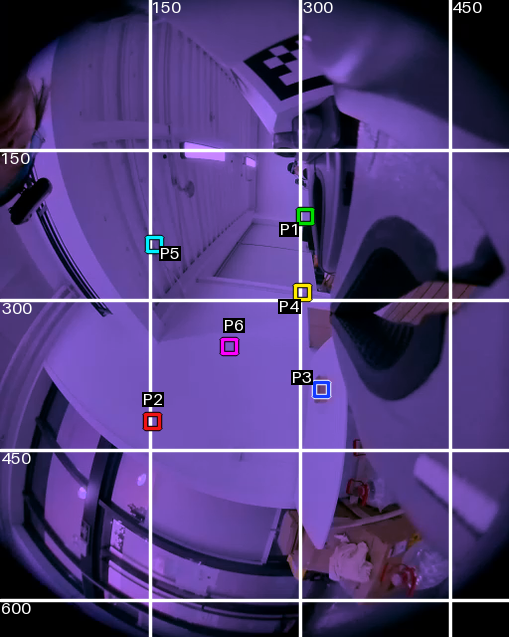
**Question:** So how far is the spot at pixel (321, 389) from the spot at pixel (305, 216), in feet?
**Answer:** 16.0

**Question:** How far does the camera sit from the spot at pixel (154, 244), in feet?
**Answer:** 4.4

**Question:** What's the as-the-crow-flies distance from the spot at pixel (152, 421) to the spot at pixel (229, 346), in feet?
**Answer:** 3.1

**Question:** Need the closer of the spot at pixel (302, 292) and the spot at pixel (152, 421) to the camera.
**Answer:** spot at pixel (152, 421)

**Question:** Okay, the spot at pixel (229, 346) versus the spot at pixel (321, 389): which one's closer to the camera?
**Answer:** spot at pixel (321, 389)

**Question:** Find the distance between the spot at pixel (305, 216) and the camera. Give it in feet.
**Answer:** 13.0

